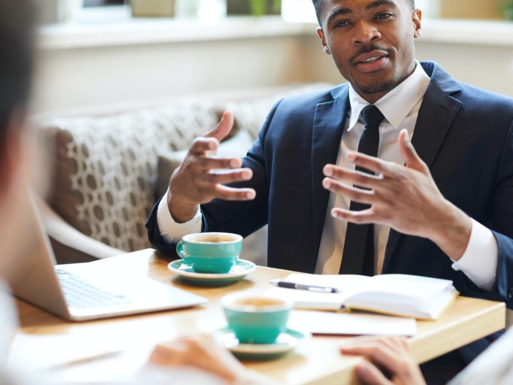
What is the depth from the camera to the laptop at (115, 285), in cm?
146.3
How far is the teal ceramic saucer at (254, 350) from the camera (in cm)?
124.8
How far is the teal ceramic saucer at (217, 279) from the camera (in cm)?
161.9
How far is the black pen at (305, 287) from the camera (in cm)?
154.2
